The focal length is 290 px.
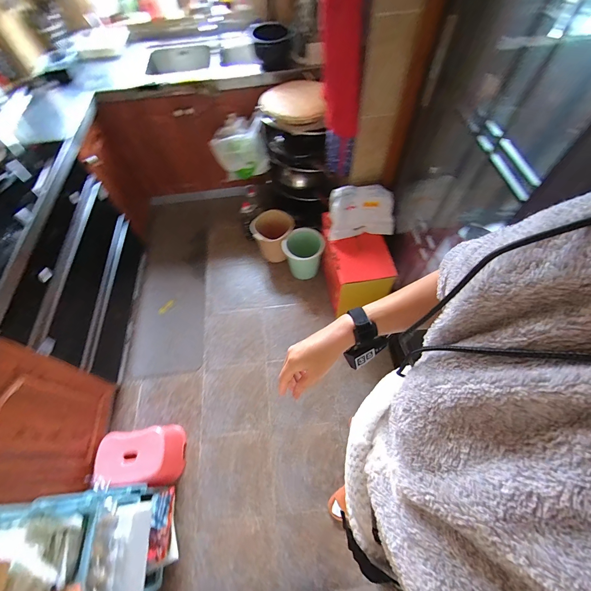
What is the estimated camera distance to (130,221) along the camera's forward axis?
1660mm

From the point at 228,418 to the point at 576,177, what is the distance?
4.784 ft

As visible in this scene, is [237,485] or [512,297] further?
[237,485]

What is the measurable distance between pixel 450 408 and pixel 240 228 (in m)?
2.001

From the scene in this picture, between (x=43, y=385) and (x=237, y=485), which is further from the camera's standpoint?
(x=237, y=485)

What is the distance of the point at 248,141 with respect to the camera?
149.1 centimetres

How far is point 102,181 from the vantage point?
1443 millimetres

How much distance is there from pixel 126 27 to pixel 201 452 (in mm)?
2248

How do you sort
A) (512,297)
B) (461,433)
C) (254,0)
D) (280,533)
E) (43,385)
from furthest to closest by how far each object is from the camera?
(254,0) > (280,533) > (43,385) > (461,433) > (512,297)

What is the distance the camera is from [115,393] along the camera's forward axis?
140.9cm

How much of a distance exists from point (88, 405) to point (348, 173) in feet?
5.015

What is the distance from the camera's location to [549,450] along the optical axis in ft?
0.586

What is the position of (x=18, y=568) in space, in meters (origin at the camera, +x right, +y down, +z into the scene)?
(-0.632, 0.622, 0.661)

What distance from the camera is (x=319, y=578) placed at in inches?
42.69

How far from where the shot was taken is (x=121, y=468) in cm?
116.2

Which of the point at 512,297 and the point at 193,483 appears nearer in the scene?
the point at 512,297

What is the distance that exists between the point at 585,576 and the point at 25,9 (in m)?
2.309

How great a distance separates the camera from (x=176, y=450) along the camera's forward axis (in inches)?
50.76

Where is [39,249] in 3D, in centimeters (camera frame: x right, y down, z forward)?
(-91.8, -16.4, 104.1)

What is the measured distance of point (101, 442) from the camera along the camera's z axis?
1.170 m

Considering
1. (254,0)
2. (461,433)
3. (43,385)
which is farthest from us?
(254,0)

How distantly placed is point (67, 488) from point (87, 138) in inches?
57.33

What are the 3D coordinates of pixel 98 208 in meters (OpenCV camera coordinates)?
(-1.006, -0.443, 1.482)
